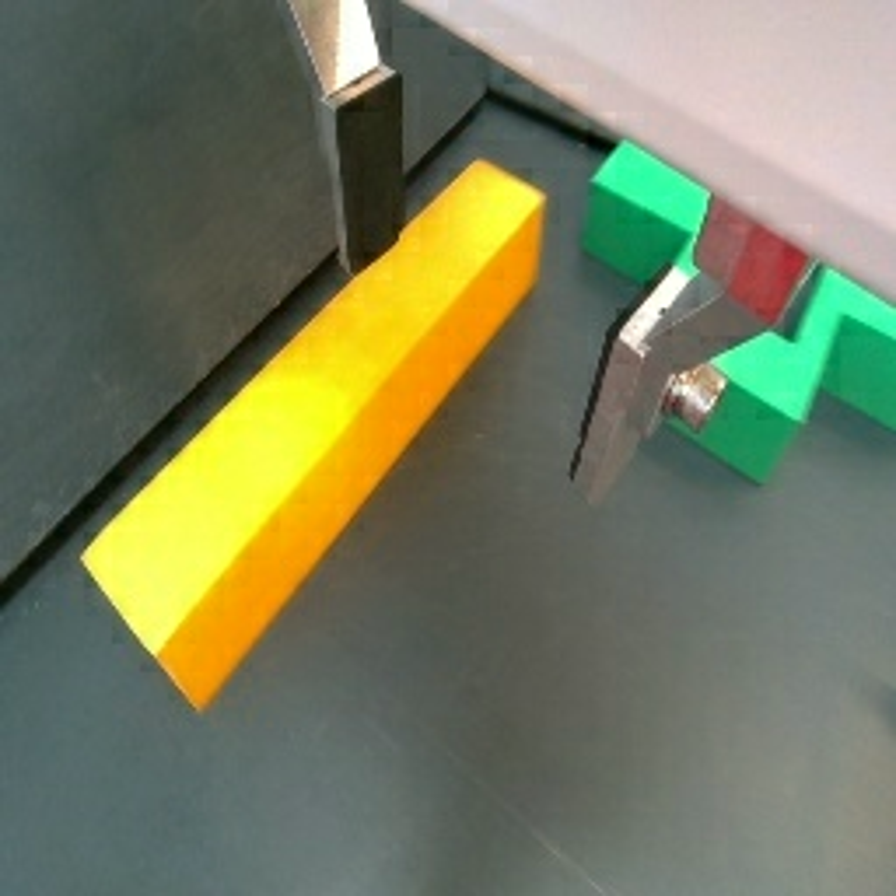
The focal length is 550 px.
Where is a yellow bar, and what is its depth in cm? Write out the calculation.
Position in the image: (323, 439)
Edges: (135, 636), (541, 230)
Apparent span = √((541 - 135)² + (636 - 230)²) = 574 px
Actual span ≈ 19.8 cm
Distance from the camera = focal length × actual span / apparent span = 550 × 19.8 / 574 = 19.0 cm
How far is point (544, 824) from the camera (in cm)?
15.8
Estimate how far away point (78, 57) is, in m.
0.20
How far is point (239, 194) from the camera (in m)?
0.24
